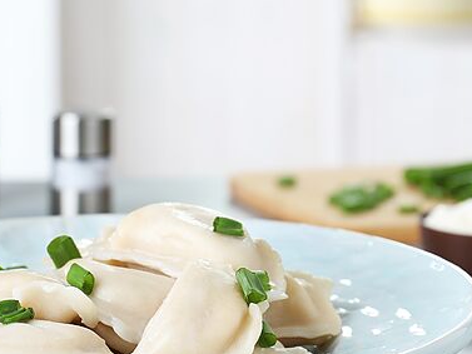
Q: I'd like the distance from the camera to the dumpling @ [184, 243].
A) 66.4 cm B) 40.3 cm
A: A
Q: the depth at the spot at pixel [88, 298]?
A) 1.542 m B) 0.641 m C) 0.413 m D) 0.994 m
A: B
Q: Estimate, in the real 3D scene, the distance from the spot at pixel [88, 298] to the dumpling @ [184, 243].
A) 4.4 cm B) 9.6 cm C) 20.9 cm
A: A
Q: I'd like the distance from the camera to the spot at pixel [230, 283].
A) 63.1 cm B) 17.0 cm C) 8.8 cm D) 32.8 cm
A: A
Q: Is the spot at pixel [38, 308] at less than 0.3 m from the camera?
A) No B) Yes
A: A
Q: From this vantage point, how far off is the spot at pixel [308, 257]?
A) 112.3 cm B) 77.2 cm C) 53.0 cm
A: B
